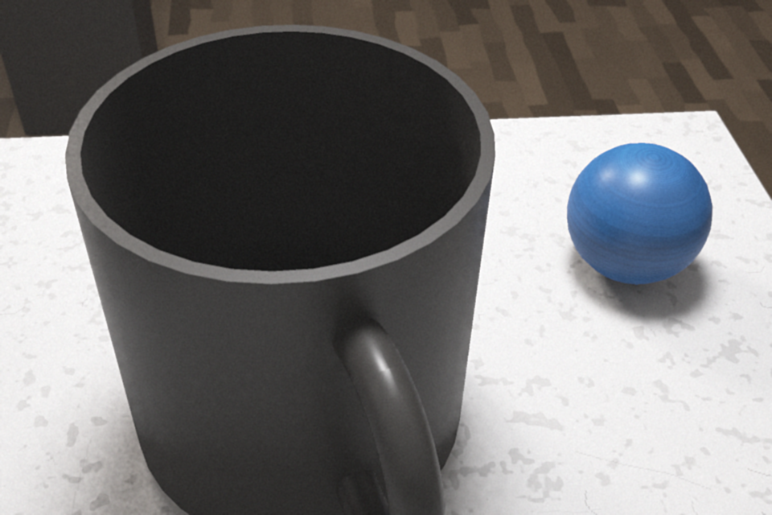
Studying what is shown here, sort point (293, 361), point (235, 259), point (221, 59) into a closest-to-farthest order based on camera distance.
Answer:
point (293, 361), point (221, 59), point (235, 259)

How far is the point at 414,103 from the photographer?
220mm

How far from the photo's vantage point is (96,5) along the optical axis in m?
1.584

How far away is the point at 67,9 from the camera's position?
1.583 m

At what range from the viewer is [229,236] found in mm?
257

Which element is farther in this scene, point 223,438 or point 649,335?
point 649,335

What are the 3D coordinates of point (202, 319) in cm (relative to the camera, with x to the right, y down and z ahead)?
(-3.3, 1.1, 16.7)

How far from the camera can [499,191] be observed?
1.045ft

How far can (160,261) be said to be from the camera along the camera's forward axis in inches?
6.36

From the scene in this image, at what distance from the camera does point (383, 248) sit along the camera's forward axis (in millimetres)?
259

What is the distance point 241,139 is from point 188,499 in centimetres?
9.1

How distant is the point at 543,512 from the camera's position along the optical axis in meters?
0.228

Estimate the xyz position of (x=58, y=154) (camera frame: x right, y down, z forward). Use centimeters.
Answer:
(-11.7, -3.7, 32.7)

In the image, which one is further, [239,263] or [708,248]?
[708,248]

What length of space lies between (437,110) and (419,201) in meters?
0.031

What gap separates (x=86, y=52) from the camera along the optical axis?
1.644m

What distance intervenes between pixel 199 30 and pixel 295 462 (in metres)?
1.976

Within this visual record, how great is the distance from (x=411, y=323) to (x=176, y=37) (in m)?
1.973

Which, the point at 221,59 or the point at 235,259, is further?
the point at 235,259

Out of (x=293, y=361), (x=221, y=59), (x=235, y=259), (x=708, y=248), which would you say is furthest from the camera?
(x=708, y=248)

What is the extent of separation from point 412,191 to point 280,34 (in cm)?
5.2

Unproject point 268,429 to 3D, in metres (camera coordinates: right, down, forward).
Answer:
(-0.024, 0.035, 0.188)

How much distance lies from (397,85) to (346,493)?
0.314 ft
